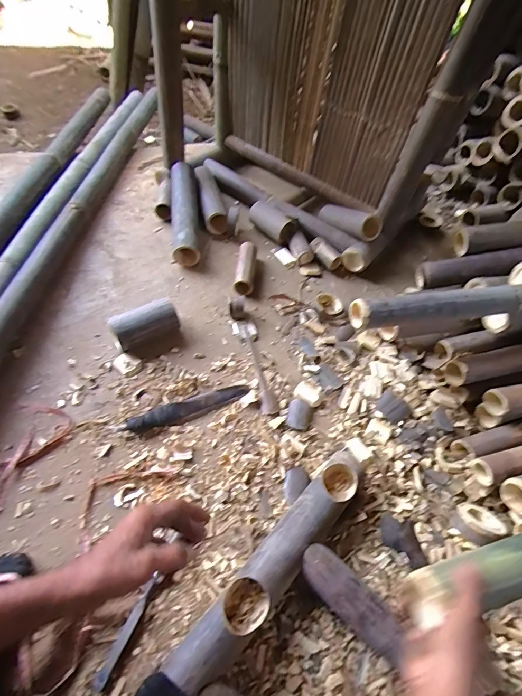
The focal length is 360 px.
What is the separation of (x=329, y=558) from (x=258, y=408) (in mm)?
300

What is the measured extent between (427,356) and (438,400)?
4.40 inches

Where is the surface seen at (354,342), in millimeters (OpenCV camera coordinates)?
(230, -12, 876)

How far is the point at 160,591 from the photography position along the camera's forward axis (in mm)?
555

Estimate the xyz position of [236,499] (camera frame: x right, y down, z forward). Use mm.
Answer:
(-44, 276, 652)

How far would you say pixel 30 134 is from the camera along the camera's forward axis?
1.486 metres

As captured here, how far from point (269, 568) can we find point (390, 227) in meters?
0.905

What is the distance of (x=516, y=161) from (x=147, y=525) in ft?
4.274

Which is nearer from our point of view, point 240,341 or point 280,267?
point 240,341

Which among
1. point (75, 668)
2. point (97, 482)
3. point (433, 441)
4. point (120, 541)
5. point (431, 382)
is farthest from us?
point (431, 382)

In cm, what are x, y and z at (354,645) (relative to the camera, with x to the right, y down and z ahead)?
(14.4, 45.5, 54.8)

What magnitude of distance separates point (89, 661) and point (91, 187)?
1070mm

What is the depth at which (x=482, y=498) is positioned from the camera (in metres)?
0.685

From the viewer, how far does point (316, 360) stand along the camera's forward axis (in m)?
0.834

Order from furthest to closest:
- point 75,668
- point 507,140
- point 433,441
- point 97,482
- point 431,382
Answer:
1. point 507,140
2. point 431,382
3. point 433,441
4. point 97,482
5. point 75,668

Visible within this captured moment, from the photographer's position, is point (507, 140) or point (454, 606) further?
point (507, 140)

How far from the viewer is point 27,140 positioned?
1.494 meters

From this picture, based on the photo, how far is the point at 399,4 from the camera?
2.302 feet

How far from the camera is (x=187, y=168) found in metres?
1.048

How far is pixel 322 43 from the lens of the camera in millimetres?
839

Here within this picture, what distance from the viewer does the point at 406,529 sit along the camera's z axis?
635 mm

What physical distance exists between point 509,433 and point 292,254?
66.5 cm

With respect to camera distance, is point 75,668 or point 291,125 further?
point 291,125
